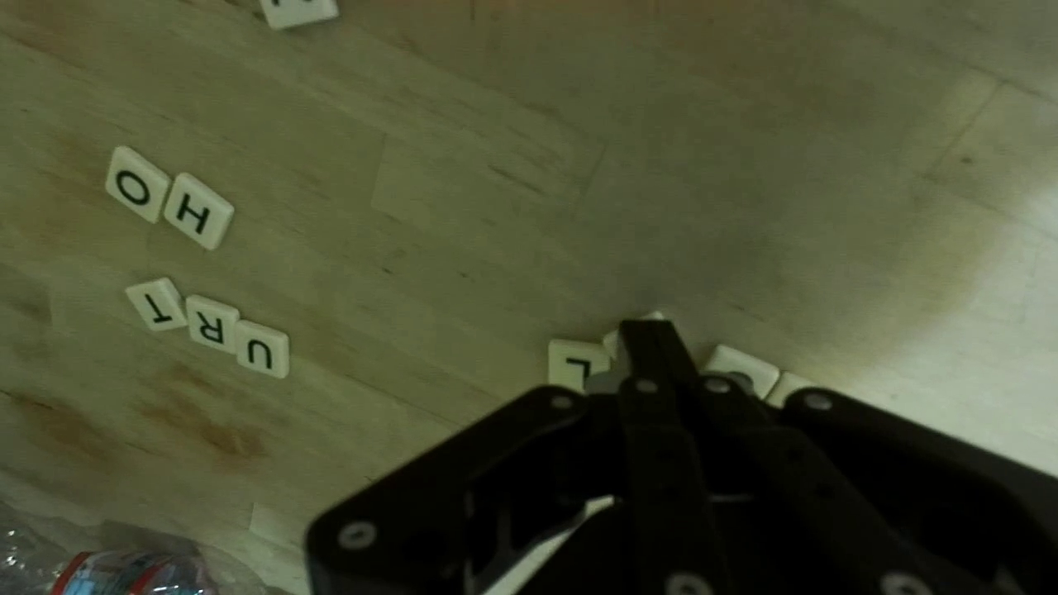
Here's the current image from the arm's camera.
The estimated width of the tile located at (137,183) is 1.9 centimetres.
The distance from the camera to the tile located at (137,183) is 19.0 centimetres.
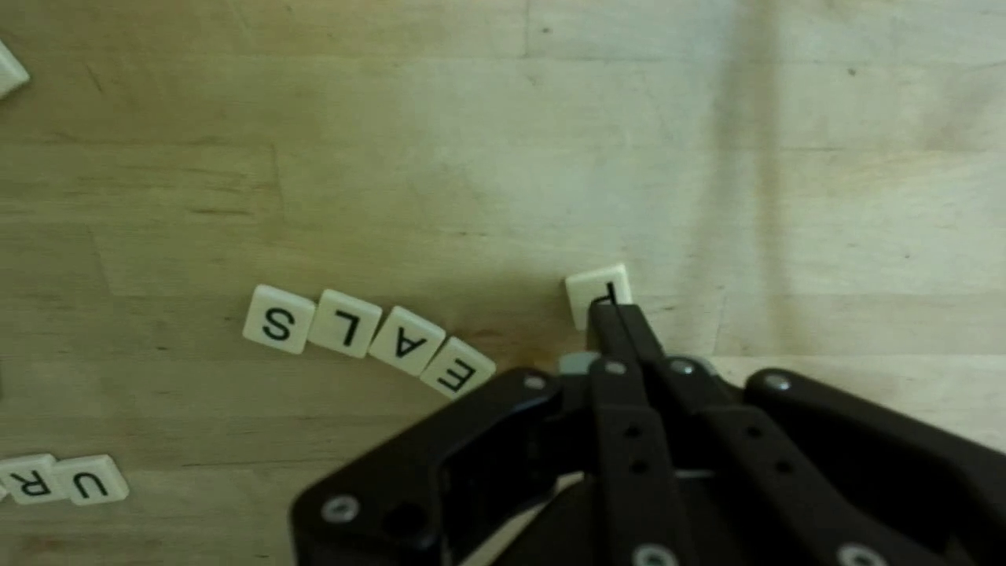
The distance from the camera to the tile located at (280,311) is 17.7 centimetres.
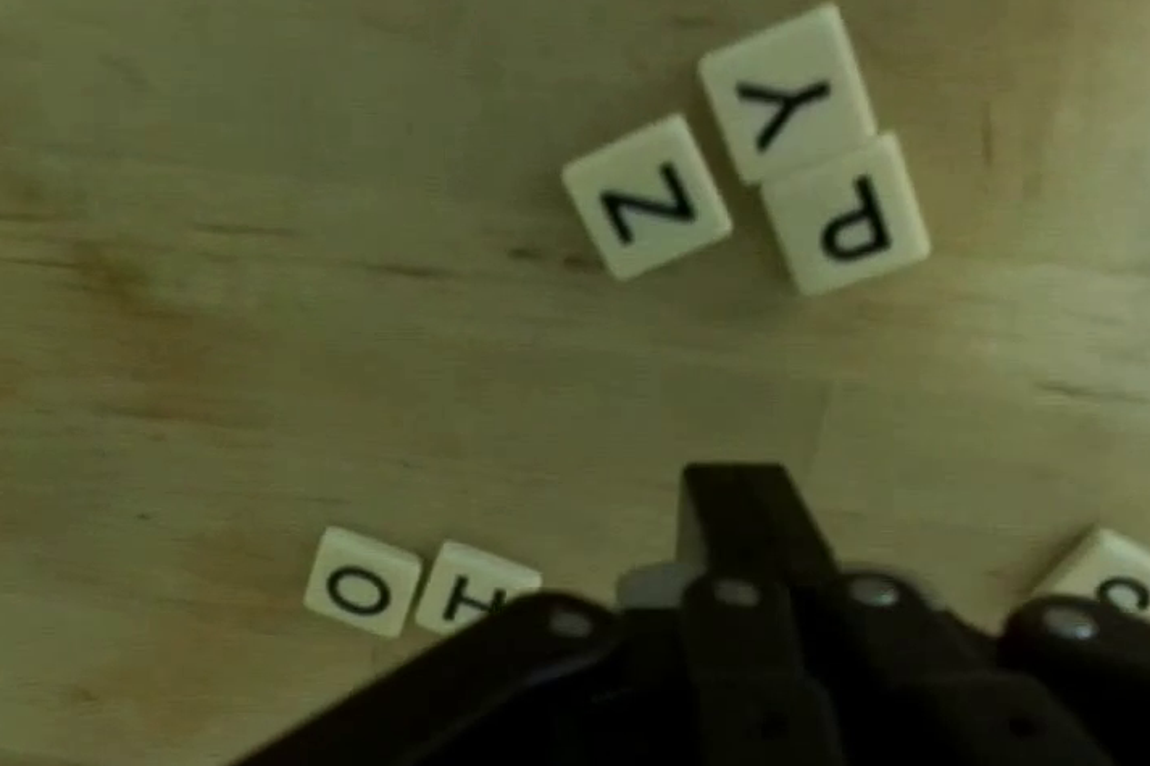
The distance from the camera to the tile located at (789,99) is 15.6 centimetres.
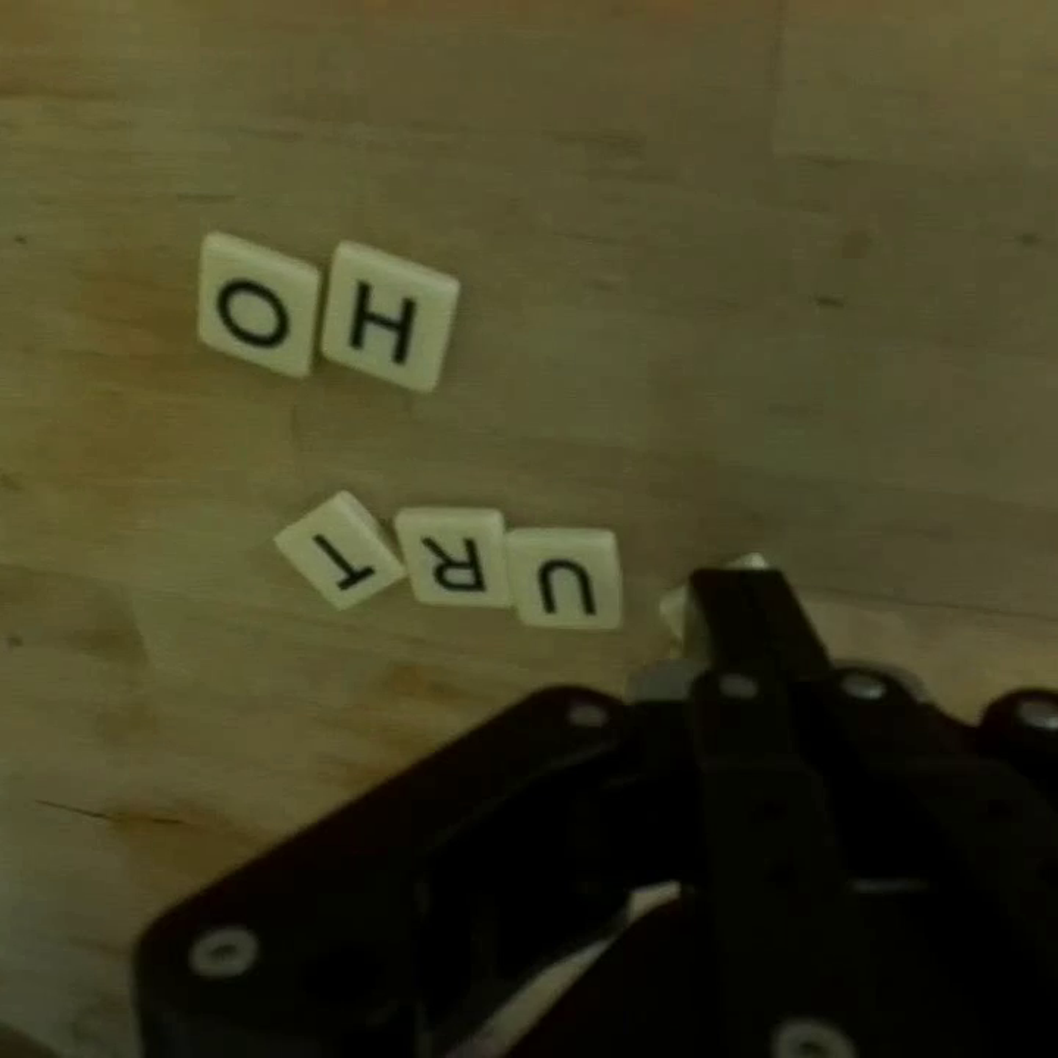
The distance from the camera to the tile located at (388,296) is 15.7 centimetres.
